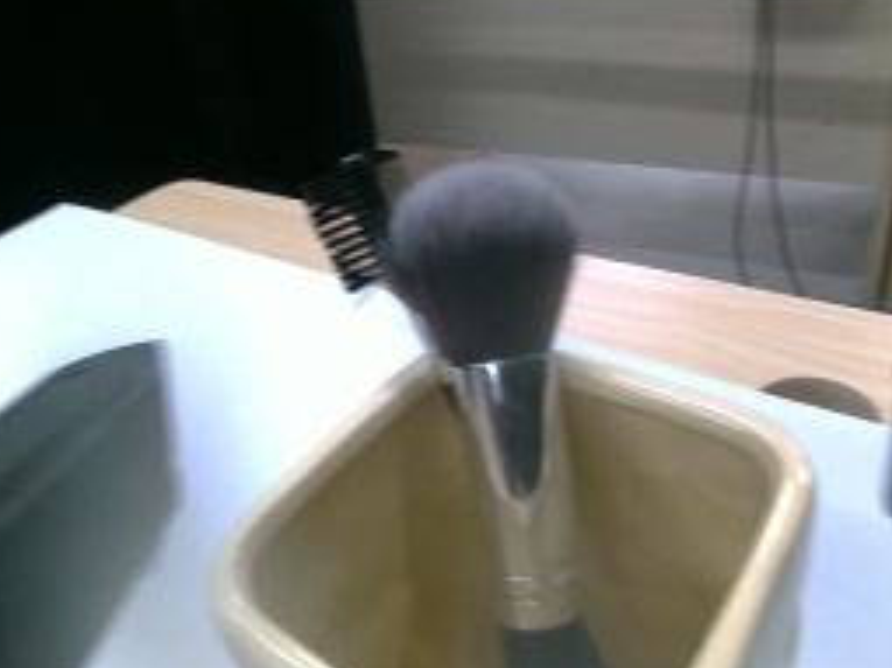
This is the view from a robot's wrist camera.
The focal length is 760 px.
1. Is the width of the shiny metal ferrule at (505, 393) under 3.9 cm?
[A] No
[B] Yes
B
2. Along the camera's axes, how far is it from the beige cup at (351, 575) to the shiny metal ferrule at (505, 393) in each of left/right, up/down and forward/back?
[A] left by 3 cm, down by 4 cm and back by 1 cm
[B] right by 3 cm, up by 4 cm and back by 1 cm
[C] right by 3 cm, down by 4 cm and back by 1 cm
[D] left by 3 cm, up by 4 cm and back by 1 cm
B
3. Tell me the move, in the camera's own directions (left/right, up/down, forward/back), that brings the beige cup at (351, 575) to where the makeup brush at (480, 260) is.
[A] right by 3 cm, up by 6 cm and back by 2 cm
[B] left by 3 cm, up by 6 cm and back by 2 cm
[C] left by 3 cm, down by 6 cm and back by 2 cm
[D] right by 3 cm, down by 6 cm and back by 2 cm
A
